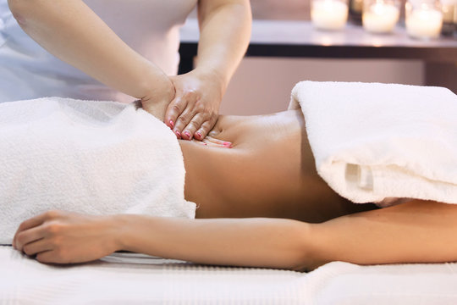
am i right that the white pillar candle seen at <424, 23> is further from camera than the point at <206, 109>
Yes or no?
yes
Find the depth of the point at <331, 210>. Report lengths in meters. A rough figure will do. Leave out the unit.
1.18
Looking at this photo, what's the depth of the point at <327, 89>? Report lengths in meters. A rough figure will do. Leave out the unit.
1.21
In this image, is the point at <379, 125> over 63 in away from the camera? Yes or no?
no
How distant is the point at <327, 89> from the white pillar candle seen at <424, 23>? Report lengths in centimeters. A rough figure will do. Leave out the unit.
80
